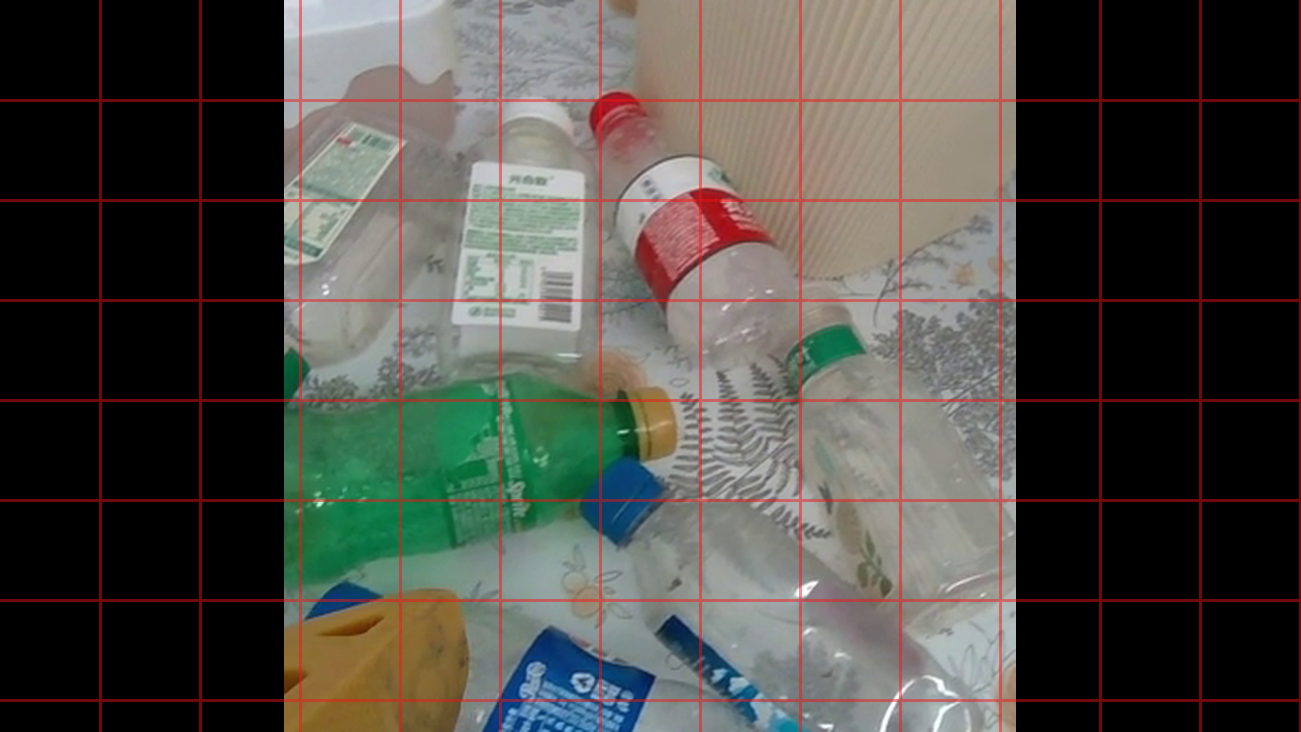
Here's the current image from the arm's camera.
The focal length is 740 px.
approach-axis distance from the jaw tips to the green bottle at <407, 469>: 0.14 m
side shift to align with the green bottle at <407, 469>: 0.12 m to the left
